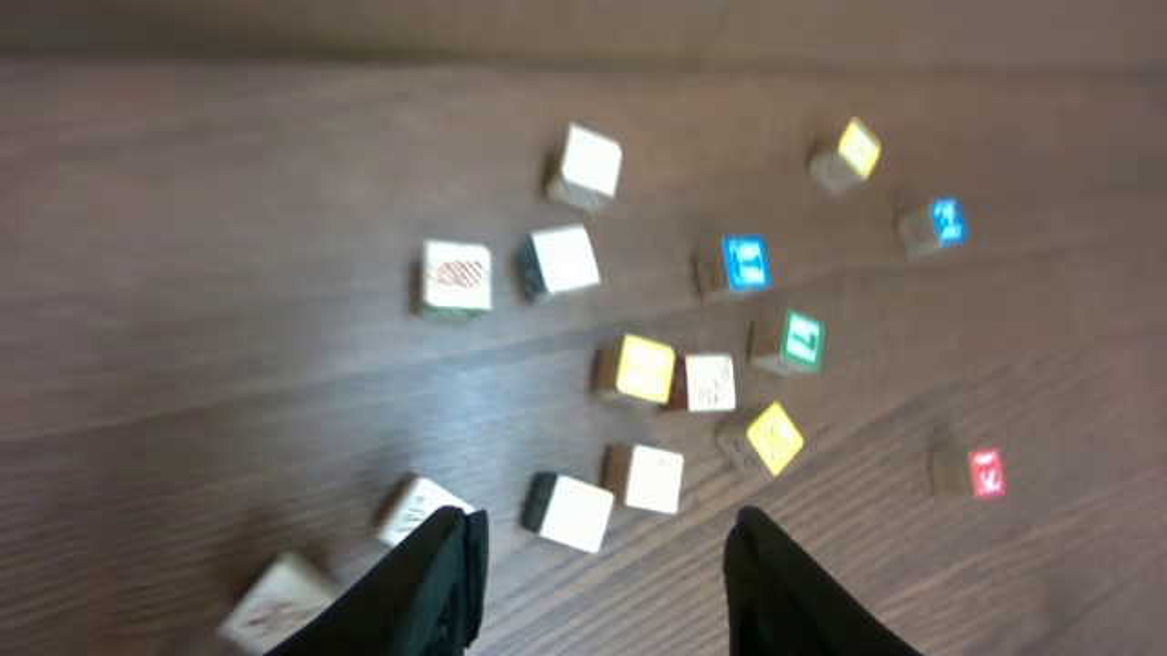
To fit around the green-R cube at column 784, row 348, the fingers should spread 4.3 cm.
